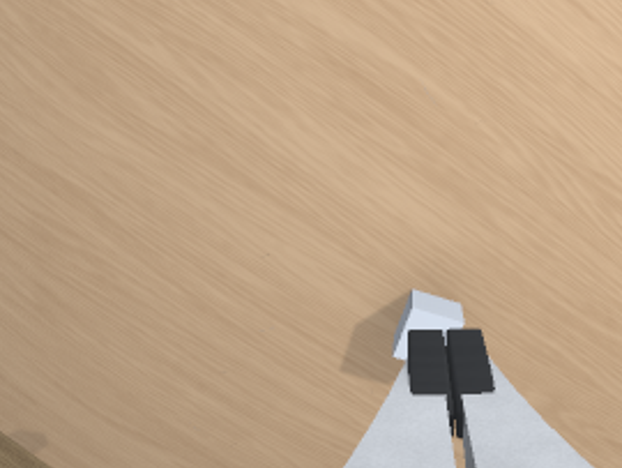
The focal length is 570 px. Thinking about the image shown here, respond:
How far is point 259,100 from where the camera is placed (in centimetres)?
29.3

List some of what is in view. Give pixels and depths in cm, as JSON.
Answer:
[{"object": "block", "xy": [425, 316], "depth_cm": 29.8}]

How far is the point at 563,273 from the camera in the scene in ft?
0.984

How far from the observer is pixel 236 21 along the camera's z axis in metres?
0.280

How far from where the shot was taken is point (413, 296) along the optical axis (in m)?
0.309

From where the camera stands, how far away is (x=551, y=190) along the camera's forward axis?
28.4cm

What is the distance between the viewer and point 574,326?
31.1 cm

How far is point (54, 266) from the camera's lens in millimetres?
351
